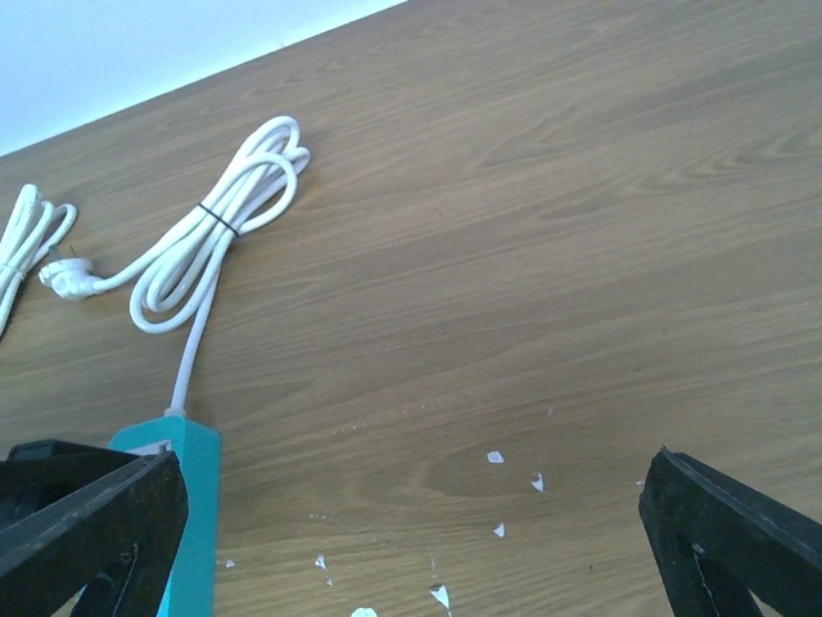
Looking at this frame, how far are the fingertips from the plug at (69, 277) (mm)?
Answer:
377mm.
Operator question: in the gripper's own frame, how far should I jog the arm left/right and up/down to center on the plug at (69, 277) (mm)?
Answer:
Left: 254mm, down: 69mm.
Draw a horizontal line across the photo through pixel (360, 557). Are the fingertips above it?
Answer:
Yes.
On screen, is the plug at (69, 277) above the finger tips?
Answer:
Yes.
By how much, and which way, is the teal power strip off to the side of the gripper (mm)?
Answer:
Left: 115mm.
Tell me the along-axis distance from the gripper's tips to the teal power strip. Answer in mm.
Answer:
135mm.
